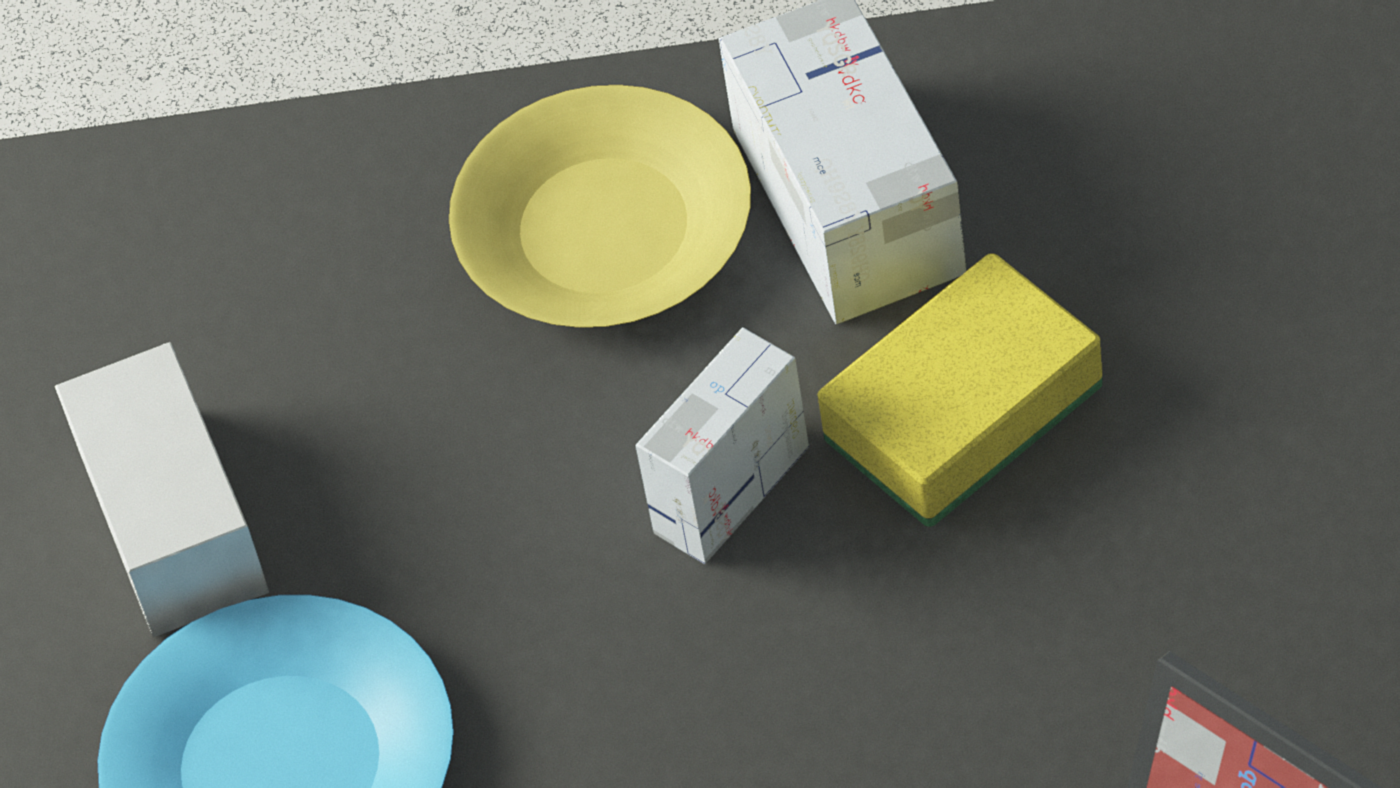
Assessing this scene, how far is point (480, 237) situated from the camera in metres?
2.299

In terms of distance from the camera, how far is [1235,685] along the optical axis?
212.6 centimetres

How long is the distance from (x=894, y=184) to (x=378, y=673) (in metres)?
0.331

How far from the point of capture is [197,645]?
7.152 feet

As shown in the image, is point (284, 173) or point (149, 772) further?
point (284, 173)

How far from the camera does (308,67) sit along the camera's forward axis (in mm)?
3377

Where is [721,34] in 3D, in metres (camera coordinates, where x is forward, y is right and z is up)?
(3.354, 0.015, 0.254)

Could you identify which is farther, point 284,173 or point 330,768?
point 284,173

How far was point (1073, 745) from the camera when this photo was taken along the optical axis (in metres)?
2.117

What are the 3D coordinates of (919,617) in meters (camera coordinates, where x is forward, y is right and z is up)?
(2.165, 0.100, -0.102)

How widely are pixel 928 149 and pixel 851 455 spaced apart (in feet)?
0.487

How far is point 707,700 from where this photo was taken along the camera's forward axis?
7.058ft

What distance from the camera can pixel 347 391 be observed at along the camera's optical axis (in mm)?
2272

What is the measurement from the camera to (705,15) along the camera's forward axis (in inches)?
132.52

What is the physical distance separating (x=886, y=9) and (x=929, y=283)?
1106 millimetres

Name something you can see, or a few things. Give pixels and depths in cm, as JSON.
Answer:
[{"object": "sponge", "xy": [960, 389], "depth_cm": 218.8}, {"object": "box", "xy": [844, 157], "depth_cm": 222.8}]

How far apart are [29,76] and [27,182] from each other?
1050 millimetres
